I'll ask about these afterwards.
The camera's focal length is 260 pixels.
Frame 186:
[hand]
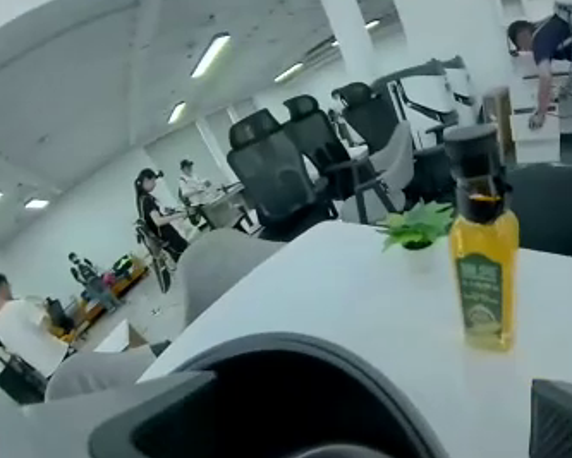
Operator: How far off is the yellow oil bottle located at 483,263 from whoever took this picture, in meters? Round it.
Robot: 0.14m.
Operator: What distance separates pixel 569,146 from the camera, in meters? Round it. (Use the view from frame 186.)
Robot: 1.52m.
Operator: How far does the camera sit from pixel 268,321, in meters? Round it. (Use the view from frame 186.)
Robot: 0.43m.
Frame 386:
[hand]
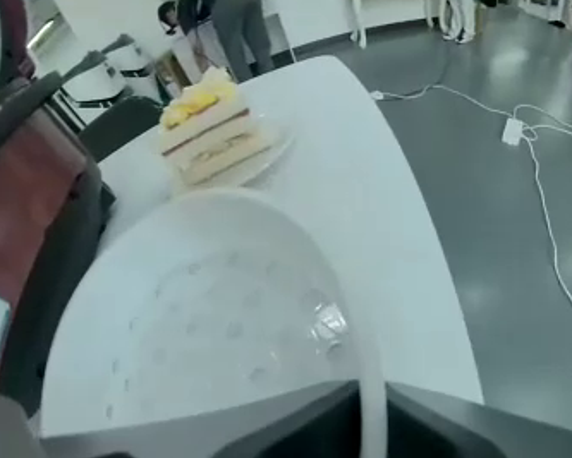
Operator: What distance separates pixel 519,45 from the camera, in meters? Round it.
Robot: 1.61m.
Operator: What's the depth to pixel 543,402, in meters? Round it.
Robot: 0.39m.
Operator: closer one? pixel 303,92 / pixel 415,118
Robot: Pixel 303,92.
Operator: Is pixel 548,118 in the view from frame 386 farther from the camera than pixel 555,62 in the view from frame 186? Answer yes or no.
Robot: No.
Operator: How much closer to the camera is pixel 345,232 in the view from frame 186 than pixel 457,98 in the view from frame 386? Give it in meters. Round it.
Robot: 0.78m.
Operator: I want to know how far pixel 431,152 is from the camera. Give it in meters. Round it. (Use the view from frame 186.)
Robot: 1.21m.
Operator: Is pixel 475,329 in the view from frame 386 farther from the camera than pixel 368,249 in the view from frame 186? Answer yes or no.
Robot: Yes.
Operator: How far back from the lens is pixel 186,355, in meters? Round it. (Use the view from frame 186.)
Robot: 0.46m.
